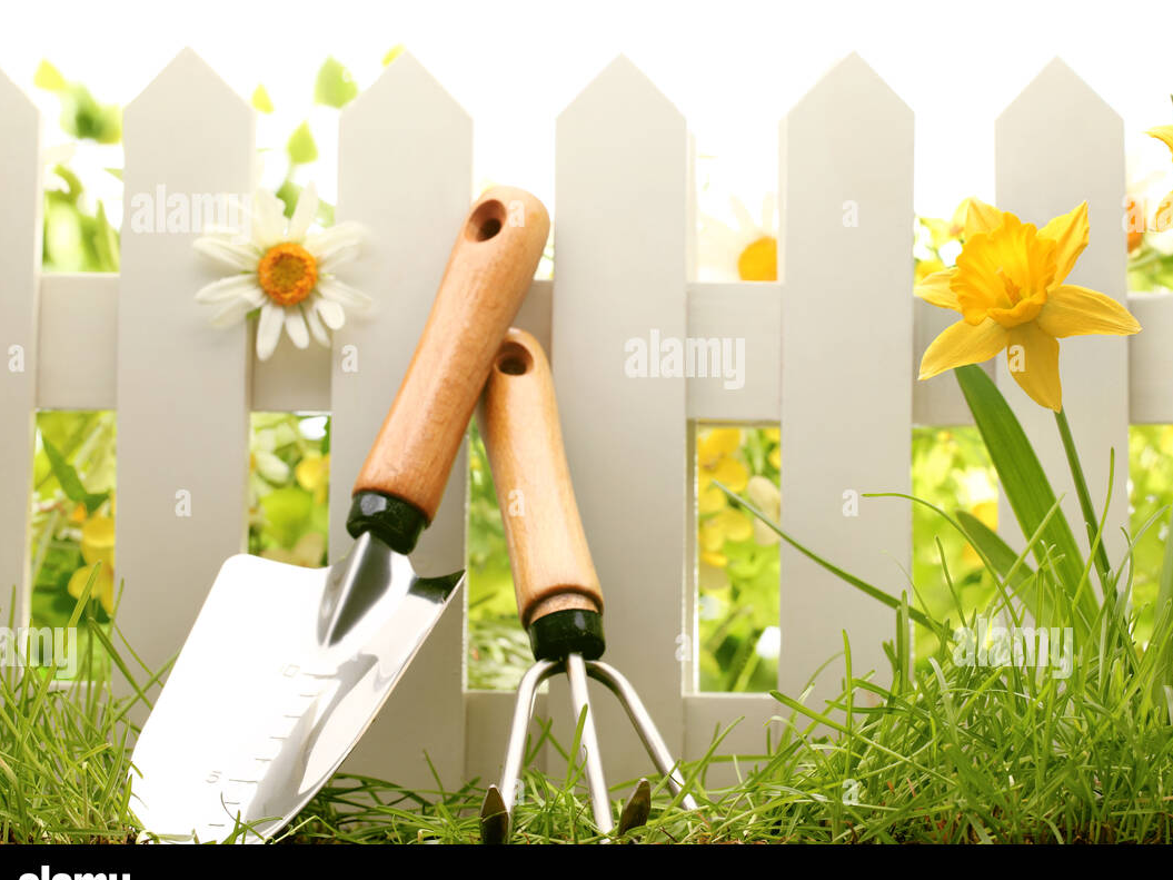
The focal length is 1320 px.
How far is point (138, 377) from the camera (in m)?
0.639
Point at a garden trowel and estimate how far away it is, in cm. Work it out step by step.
Pixel: (339, 615)
Edges: (184, 841), (542, 210)
Size in pixels = sqrt((542 - 184)^2 + (841 - 210)^2) = 725 px
True size ≈ 31.8 cm
Distance from the camera = focal length * true size / size in pixels = 1320 * 31.8 / 725 = 57.9 cm
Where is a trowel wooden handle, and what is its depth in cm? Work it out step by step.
Pixel: (458, 349)
Edges: (395, 496), (522, 193)
Size in pixels = sqrt((522 - 395)^2 + (496 - 193)^2) = 329 px
True size ≈ 14.7 cm
Distance from the camera = focal length * true size / size in pixels = 1320 * 14.7 / 329 = 59.0 cm
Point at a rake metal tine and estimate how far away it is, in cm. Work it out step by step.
Pixel: (513, 755)
Edges: (488, 842), (542, 660)
Size in pixels = sqrt((542 - 488)^2 + (842 - 660)^2) = 190 px
True size ≈ 7.1 cm
Distance from the camera = focal length * true size / size in pixels = 1320 * 7.1 / 190 = 49.3 cm
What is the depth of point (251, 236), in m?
0.631
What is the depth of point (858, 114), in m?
0.644
